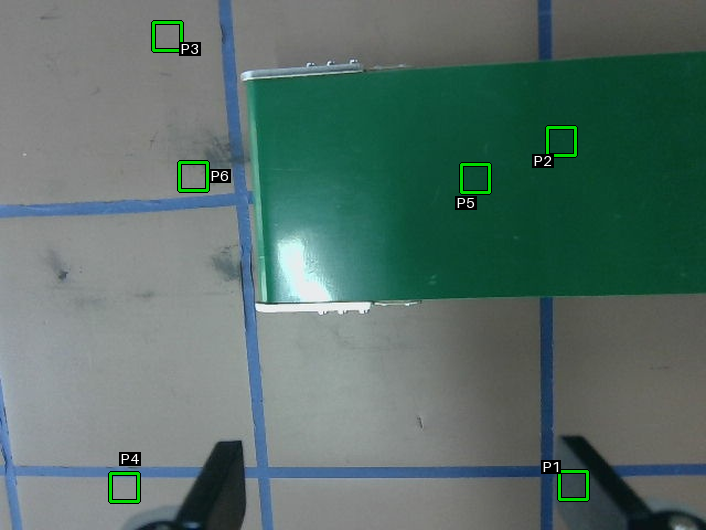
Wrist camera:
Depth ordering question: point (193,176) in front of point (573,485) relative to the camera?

No

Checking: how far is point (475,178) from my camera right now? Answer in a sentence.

I'd say 33.4 cm.

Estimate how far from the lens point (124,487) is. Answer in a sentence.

Its depth is about 45.9 cm.

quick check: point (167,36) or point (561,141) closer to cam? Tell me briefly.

Point (561,141), I think.

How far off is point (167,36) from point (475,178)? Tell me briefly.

Roughly 27.0 cm.

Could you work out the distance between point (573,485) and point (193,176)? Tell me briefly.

roughly 36.6 cm

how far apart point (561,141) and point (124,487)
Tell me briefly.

46.1 cm or so.

